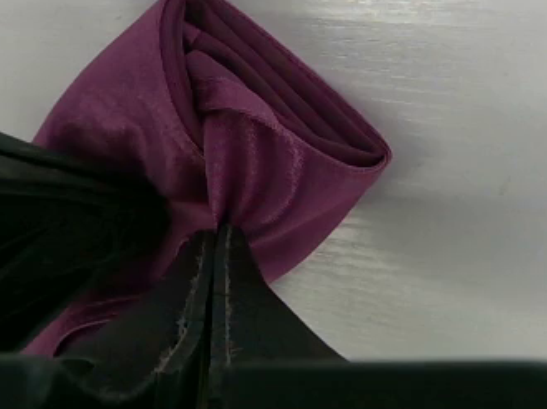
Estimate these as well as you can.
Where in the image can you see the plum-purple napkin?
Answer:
<257, 148>
